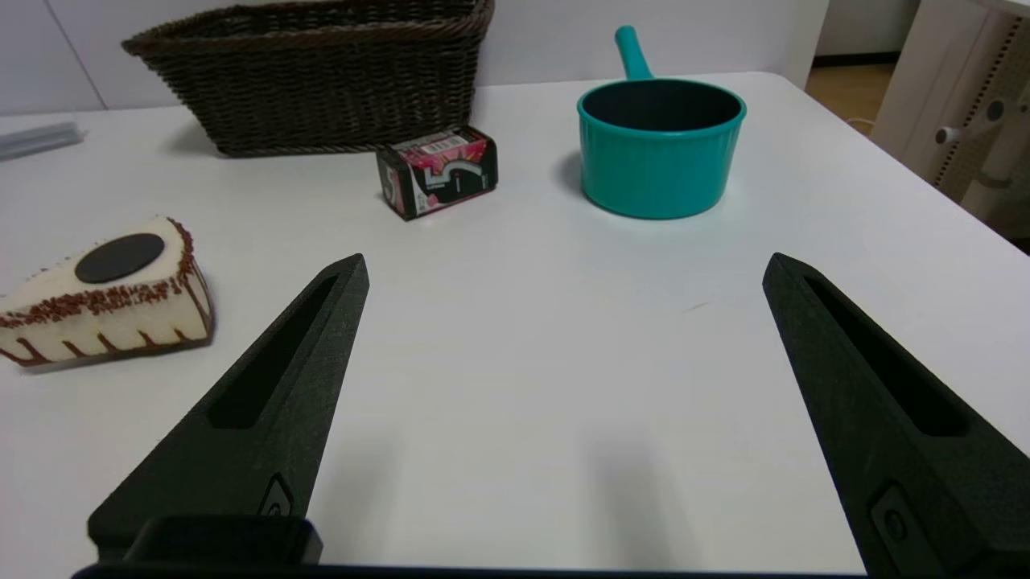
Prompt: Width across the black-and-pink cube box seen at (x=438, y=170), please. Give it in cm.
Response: 5.0

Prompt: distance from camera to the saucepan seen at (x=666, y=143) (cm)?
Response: 32.6

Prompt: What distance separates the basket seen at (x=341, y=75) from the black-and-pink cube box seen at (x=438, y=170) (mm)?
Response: 151

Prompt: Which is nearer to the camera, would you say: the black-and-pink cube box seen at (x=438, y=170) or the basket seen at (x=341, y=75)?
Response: black-and-pink cube box

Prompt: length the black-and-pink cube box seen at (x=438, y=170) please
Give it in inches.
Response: 3.3

